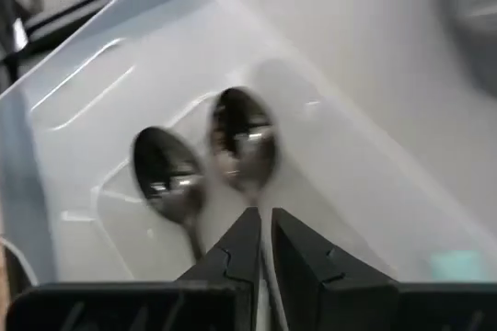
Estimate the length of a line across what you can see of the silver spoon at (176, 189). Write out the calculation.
Actual size ~ 3.2 cm
Endpoints: (153, 209), (201, 169)
Size in pixels = sqrt((201 - 153)**2 + (209 - 169)**2) = 62 px
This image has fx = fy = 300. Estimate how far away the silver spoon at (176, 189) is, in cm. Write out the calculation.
Depth = focal length * actual size / size in pixels = 300 * 3.2 / 62 = 15.5 cm
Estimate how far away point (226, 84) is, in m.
0.183
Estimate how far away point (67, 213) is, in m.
0.182
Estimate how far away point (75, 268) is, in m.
0.174
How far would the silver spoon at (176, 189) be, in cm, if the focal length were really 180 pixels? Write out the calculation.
Depth = focal length * actual size / size in pixels = 180 * 3.2 / 62 = 9.3 cm
